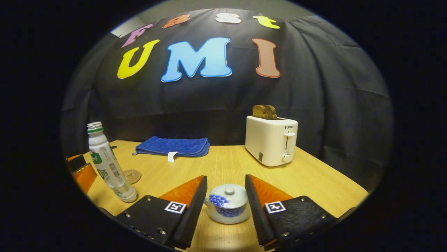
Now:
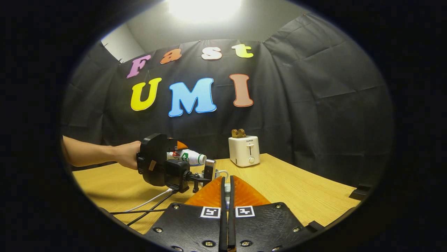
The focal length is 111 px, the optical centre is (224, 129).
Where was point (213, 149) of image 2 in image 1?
[219, 132]
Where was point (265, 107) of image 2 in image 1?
[295, 84]
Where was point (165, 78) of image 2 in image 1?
[164, 40]
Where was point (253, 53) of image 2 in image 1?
[279, 26]
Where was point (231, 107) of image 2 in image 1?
[251, 76]
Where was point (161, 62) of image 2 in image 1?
[163, 27]
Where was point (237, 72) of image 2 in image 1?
[261, 38]
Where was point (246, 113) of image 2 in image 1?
[270, 86]
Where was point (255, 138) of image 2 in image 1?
[295, 123]
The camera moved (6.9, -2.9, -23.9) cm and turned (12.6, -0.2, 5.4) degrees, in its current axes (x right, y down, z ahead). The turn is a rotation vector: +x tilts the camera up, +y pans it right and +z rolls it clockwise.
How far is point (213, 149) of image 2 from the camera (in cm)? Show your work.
Same point in image 1: (219, 132)
Lens distortion: small
Corrected for the turn = (219, 132) rotated by (-12.6, 0.2, -5.4) degrees = (221, 157)
Shift in x = 221 - 213 = 8 px, too small to triangulate
Depth ≈ 76.7 cm
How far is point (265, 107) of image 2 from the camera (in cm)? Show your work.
Same point in image 1: (295, 84)
Lens distortion: too large to triangulate
Depth ≈ 78.4 cm
